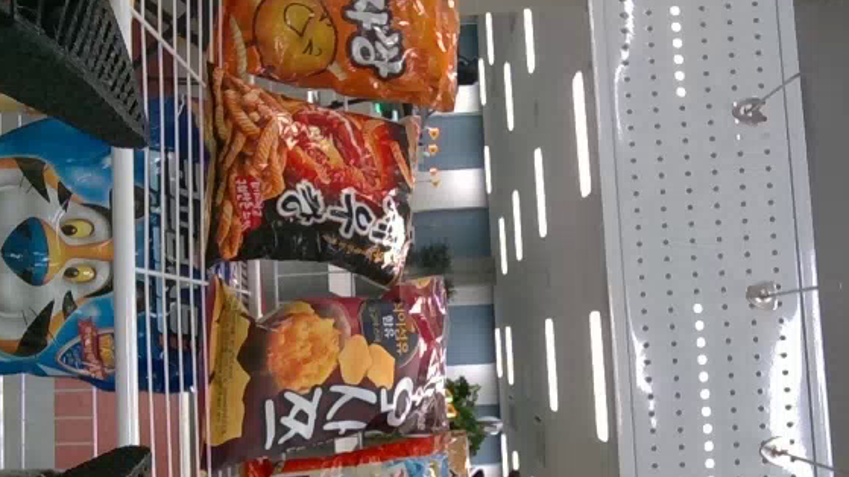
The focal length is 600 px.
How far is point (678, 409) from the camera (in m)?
0.557
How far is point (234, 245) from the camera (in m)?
0.479
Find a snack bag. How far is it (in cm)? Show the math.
Location: (348, 17)
Edge pixels: (223, 0), (458, 34)
Span in pixels = √((458 - 223)² + (34 - 0)²) = 237 px
True span ≈ 21.9 cm
Distance = focal length × true span / span in pixels = 600 × 21.9 / 237 = 55.4 cm
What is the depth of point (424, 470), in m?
0.539
